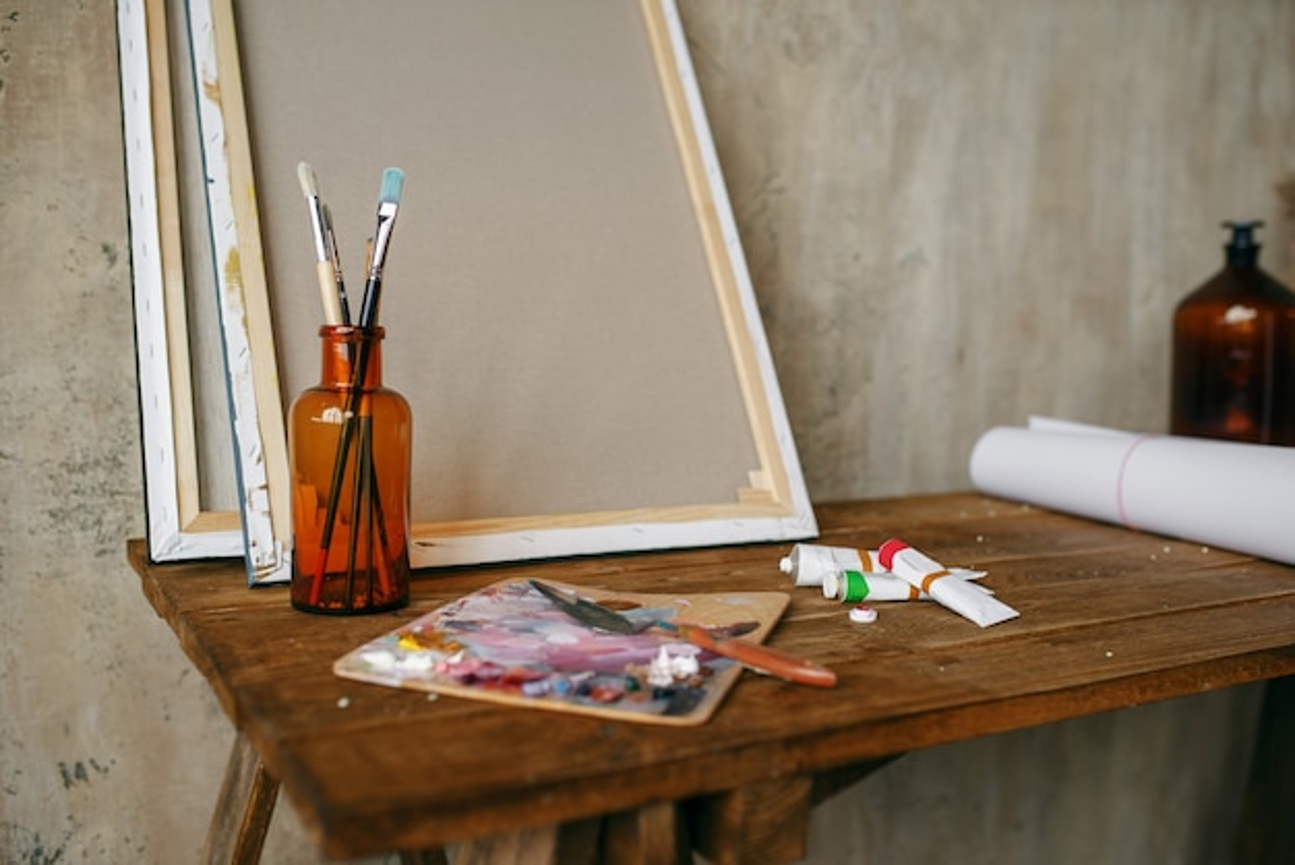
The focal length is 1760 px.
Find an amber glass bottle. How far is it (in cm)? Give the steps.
Location: (350, 483)
Edge pixels: (350, 327), (350, 613)
Size in the image = 613 - 327 = 286 px
Actual size ≈ 17.7 cm
Distance from the camera = focal length × actual size / size in the image = 1760 × 17.7 / 286 = 108.9 cm
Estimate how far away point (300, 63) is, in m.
1.26
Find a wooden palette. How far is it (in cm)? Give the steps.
Location: (569, 654)
Edge pixels: (334, 667), (764, 638)
Size in the image = √((764 - 334)² + (667 - 638)²) = 431 px
Actual size ≈ 24.1 cm
Distance from the camera = focal length × actual size / size in the image = 1760 × 24.1 / 431 = 98.4 cm
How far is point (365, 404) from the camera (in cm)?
108.5
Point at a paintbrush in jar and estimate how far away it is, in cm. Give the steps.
Location: (360, 408)
Edge pixels: (315, 603), (394, 168)
Size in the image = √((394 - 315)² + (603 - 168)²) = 442 px
Actual size ≈ 27.2 cm
Distance from the camera = focal length × actual size / size in the image = 1760 × 27.2 / 442 = 108.3 cm
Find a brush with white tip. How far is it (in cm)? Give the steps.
Location: (321, 247)
Edge pixels: (305, 162), (336, 323)
Size in the image = √((336 - 305)² + (323 - 162)²) = 164 px
Actual size ≈ 10.2 cm
Distance from the camera = focal length × actual size / size in the image = 1760 × 10.2 / 164 = 109.5 cm
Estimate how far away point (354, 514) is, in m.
1.08
